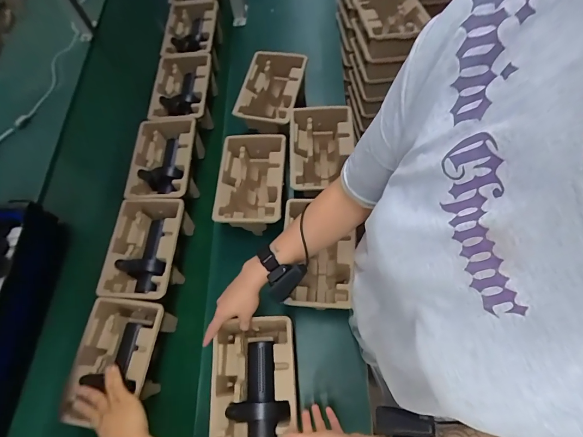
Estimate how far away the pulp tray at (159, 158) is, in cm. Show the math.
Opposite edges: (164, 118), (164, 198)
Real size ≈ 20.3 cm
Apparent size = 198 - 118 = 80 px
Focal length ≈ 320 px
Depth = focal length × real size / apparent size = 320 × 20.3 / 80 = 81.2 cm
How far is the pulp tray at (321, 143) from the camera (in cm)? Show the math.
Opposite edges: (319, 106), (319, 191)
Real size ≈ 20.9 cm
Apparent size = 191 - 106 = 85 px
Depth = focal length × real size / apparent size = 320 × 20.9 / 85 = 78.7 cm
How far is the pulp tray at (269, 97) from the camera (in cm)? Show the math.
Opposite edges: (290, 52), (260, 132)
Real size ≈ 22.8 cm
Apparent size = √((290 - 260)² + (132 - 52)²) = 85 px
Depth = focal length × real size / apparent size = 320 × 22.8 / 85 = 85.8 cm
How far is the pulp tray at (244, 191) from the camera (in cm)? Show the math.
Opposite edges: (266, 134), (255, 234)
Real size ≈ 24.6 cm
Apparent size = √((266 - 255)² + (234 - 134)²) = 101 px
Depth = focal length × real size / apparent size = 320 × 24.6 / 101 = 77.9 cm
